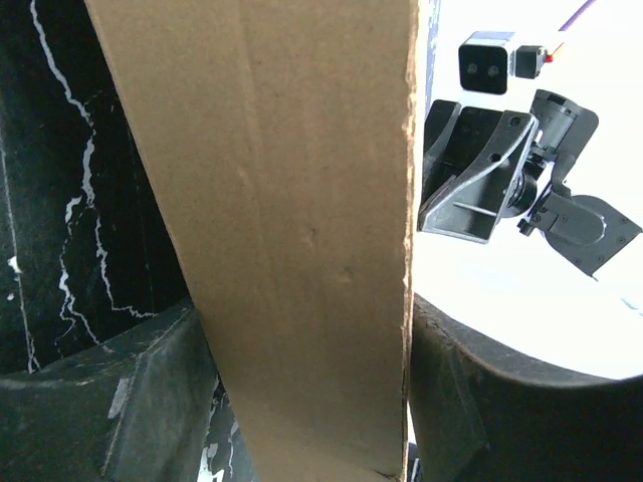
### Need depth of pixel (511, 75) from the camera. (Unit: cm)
About 30.3 centimeters.

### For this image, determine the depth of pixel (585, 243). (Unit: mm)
About 345 millimeters.

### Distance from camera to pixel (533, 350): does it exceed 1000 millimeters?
No.

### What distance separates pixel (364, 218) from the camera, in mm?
About 78 millimeters.

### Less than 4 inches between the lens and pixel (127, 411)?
Yes.

